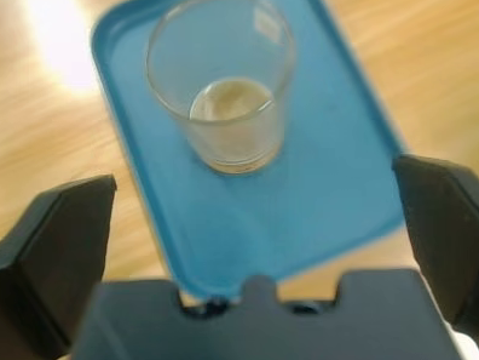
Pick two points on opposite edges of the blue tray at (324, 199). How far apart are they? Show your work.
Physical span: about 17.1 cm
Edge pixels: (133, 169), (363, 75)
Apparent span = sqrt((363 - 133)^2 + (169 - 75)^2) = 248 px
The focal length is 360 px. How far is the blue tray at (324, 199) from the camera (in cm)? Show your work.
Distance = focal length * physical span / apparent span = 360 * 17.1 / 248 = 24.8 cm
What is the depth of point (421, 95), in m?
0.248
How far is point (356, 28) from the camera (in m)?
0.262
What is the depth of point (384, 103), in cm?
24.9
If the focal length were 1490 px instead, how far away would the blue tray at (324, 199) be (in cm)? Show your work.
Distance = focal length * physical span / apparent span = 1490 * 17.1 / 248 = 102.7 cm
